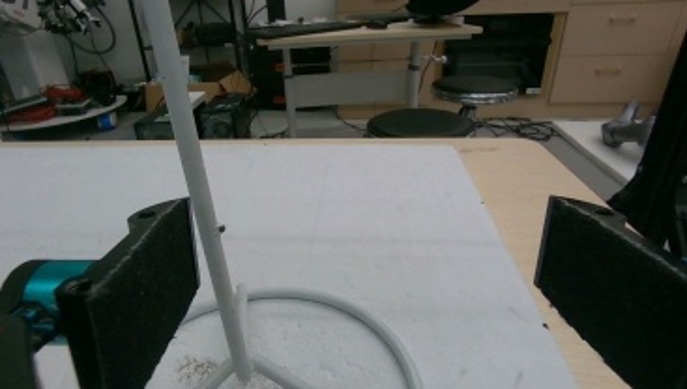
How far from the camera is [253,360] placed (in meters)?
0.146

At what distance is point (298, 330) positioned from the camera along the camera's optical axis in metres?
0.201

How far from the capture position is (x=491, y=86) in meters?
1.593

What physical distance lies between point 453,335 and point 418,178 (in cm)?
17.7

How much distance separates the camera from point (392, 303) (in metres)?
0.217

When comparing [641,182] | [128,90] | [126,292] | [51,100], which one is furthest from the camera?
[128,90]

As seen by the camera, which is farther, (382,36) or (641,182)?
(382,36)

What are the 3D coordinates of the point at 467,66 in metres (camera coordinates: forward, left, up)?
(2.574, -0.762, 0.795)

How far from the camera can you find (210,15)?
10.199ft

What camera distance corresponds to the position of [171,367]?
7.10 inches

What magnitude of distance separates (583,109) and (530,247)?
2.736 m

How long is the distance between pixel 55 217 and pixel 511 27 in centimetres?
271.1

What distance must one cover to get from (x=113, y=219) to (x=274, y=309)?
168 mm

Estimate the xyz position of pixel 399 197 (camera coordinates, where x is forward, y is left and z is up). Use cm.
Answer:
(32.4, -4.4, -0.2)

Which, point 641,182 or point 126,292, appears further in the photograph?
point 641,182

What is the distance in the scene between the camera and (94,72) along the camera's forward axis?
277.8 centimetres

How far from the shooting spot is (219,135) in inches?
68.79

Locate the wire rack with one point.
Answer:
(208, 221)
